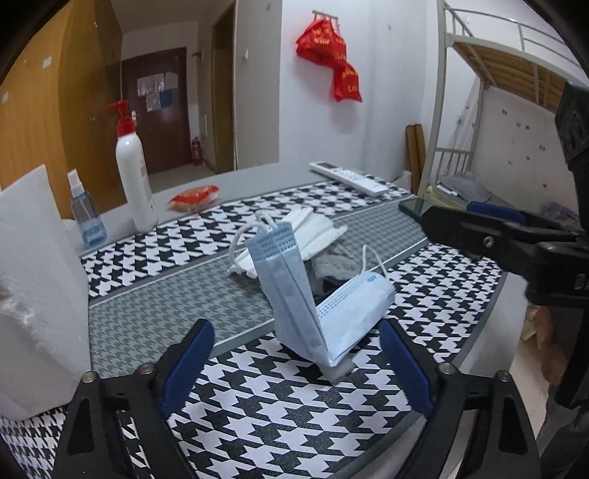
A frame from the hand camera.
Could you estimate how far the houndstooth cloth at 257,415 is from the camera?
114 mm.
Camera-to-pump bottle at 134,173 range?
243 mm.
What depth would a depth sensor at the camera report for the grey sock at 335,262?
207 mm.
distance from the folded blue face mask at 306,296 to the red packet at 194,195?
293 mm.
